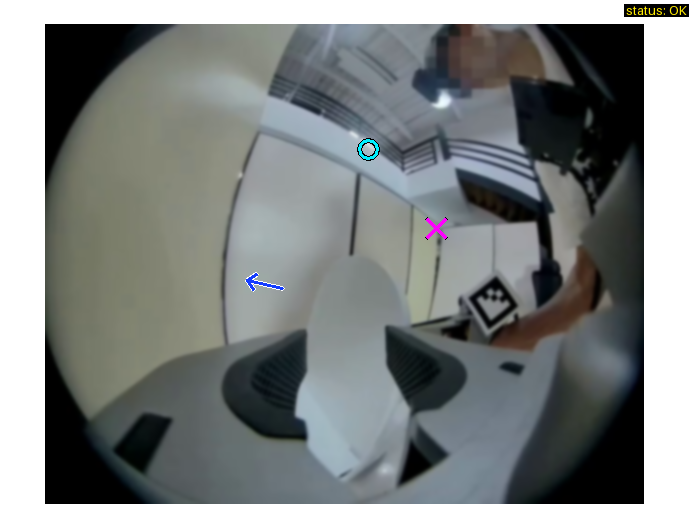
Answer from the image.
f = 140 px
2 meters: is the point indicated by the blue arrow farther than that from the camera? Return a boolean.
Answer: false
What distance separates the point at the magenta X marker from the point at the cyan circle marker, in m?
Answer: 1.79 meters
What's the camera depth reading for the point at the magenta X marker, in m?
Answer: 2.08 meters
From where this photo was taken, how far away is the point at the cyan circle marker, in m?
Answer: 2.06 meters
